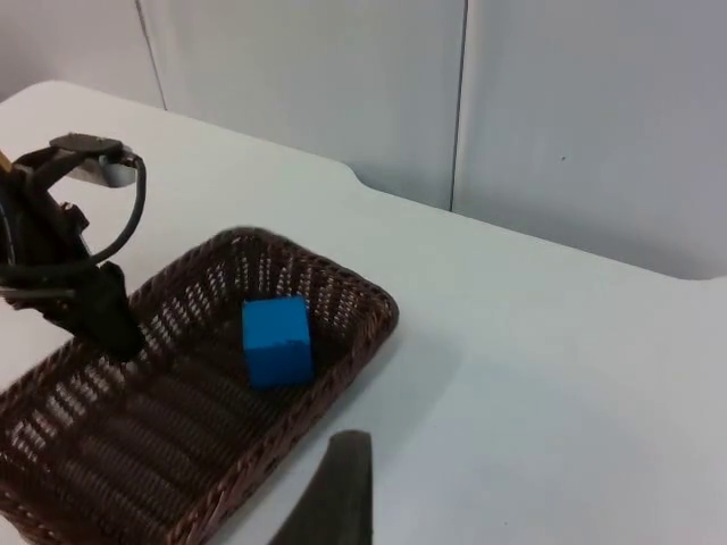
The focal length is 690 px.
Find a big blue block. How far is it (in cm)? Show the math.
Pixel: (276, 337)
Opposite edges: (271, 300), (282, 385)
Span in the image = sqrt((282 - 271)^2 + (385 - 300)^2) = 86 px
Physical span: about 6.8 cm
Depth = focal length * physical span / span in the image = 690 * 6.8 / 86 = 54.6 cm
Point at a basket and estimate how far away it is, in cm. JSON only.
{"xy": [142, 451], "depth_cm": 51.7}
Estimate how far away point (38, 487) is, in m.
0.487
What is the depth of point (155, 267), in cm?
68.0
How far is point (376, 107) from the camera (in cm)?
72.4
